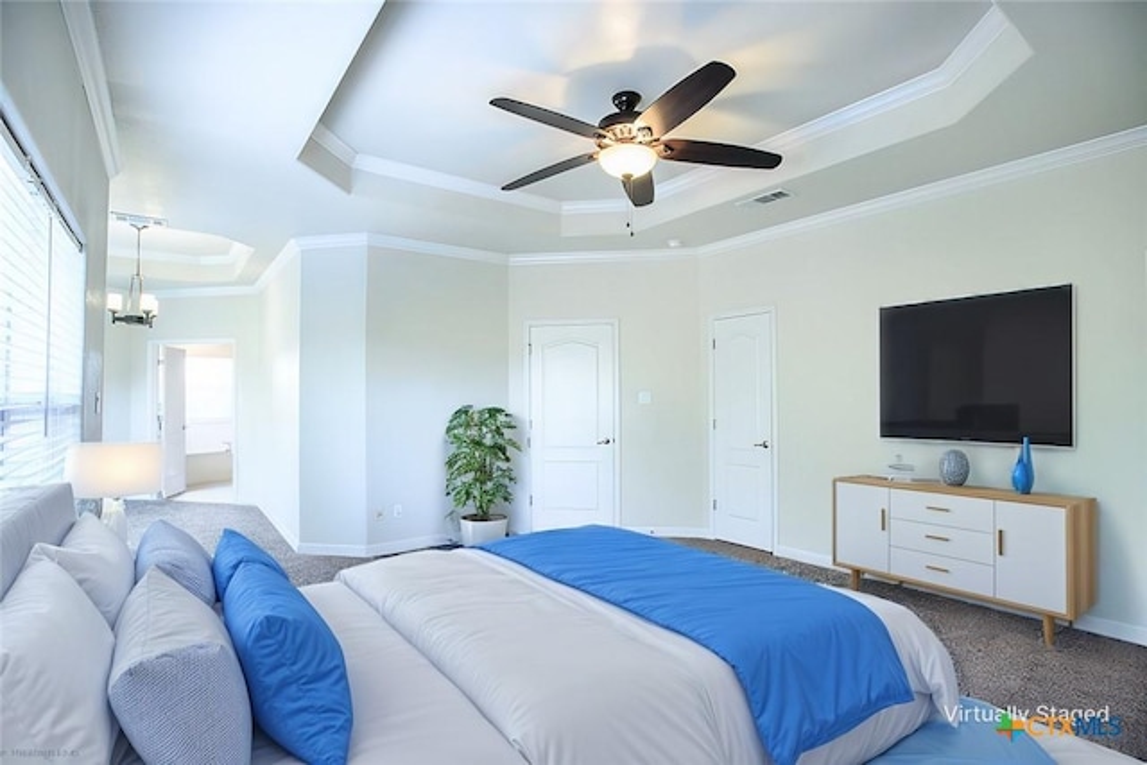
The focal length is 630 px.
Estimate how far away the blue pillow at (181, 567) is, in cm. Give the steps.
Edges: (136, 548), (212, 575)
Physical span ≈ 24.1 cm
Span in pixels = √((212 - 136)² + (575 - 548)²) = 81 px
Distance from the camera = focal length · physical span / span in pixels = 630 · 24.1 / 81 = 187.4 cm
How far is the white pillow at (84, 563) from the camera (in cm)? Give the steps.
Edges: (34, 545), (119, 612)
Physical span ≈ 26.9 cm
Span in pixels = √((119 - 34)² + (612 - 545)²) = 108 px
Distance from the camera = focal length · physical span / span in pixels = 630 · 26.9 / 108 = 156.9 cm
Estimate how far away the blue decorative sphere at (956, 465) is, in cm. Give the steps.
Edges: (954, 448), (954, 486)
Physical span ≈ 22.5 cm
Span in pixels = 486 - 448 = 38 px
Distance from the camera = focal length · physical span / span in pixels = 630 · 22.5 / 38 = 373.0 cm
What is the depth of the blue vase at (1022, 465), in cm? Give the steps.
Edges: (1023, 436), (1023, 494)
Physical span ≈ 31.5 cm
Span in pixels = 494 - 436 = 58 px
Distance from the camera = focal length · physical span / span in pixels = 630 · 31.5 / 58 = 342.2 cm
